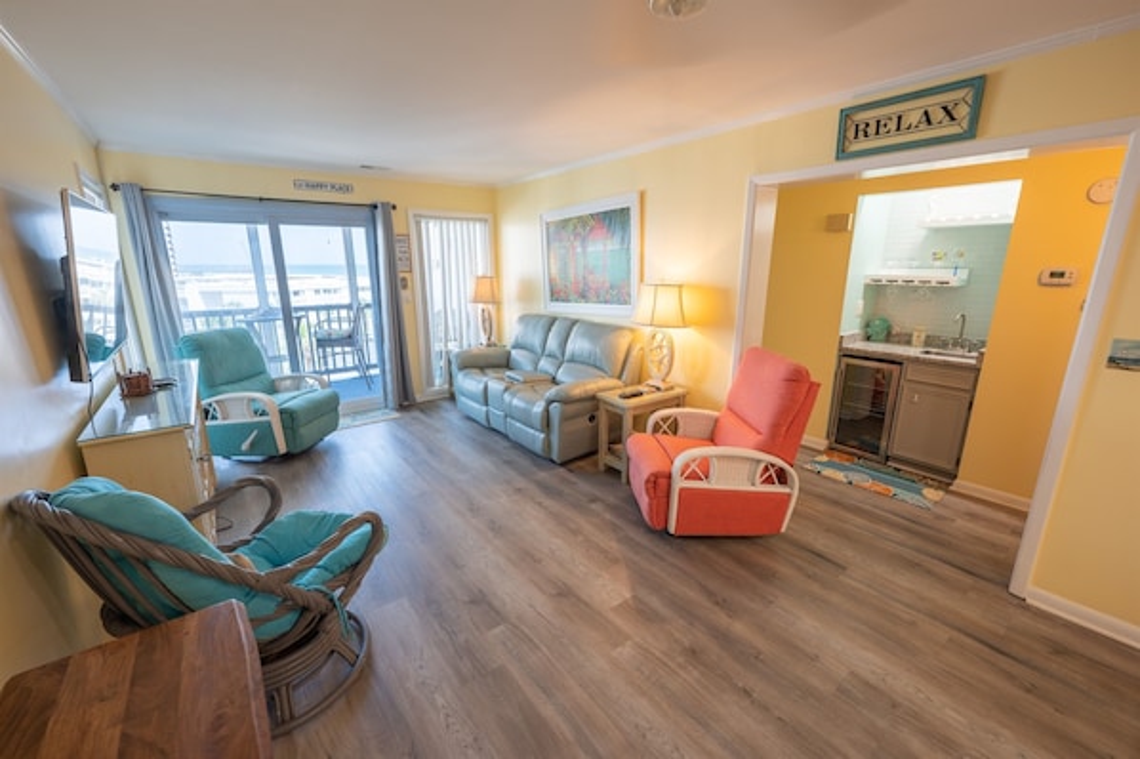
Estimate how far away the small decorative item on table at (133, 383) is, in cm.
241.6
